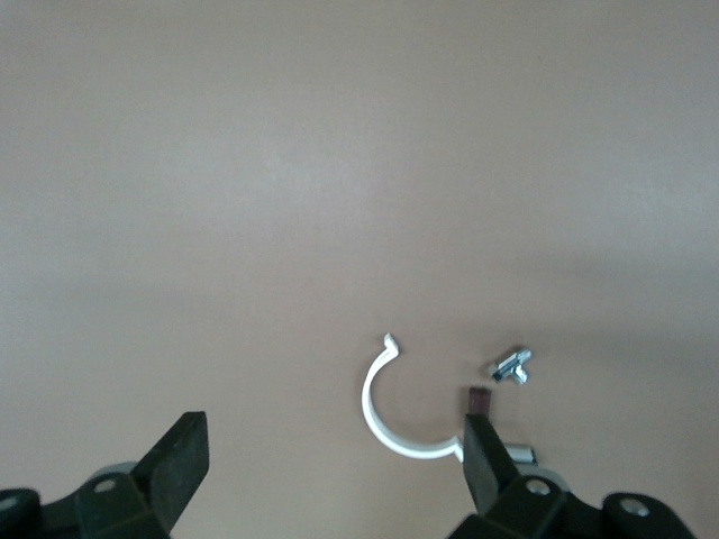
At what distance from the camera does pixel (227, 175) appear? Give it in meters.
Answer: 0.617
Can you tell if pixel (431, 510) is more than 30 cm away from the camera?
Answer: Yes.
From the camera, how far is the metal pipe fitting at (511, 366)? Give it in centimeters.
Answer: 57.2
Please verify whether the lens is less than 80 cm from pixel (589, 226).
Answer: Yes.
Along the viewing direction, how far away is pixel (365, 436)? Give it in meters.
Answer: 0.636
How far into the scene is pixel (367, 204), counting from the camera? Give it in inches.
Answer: 23.3
